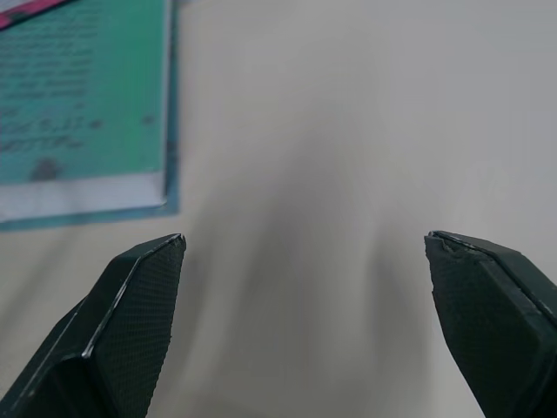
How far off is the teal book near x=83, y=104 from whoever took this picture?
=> around 14.6 cm
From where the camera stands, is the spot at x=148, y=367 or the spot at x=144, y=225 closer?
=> the spot at x=148, y=367
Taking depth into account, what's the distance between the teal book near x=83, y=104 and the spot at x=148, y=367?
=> around 12.2 cm
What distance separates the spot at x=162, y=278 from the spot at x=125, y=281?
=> around 1.6 cm
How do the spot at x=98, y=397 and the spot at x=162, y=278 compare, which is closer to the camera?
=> the spot at x=98, y=397
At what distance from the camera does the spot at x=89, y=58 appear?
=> around 16.0 cm
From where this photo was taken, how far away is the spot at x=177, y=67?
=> around 18.3 cm
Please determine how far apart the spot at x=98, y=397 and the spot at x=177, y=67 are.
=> around 16.6 cm
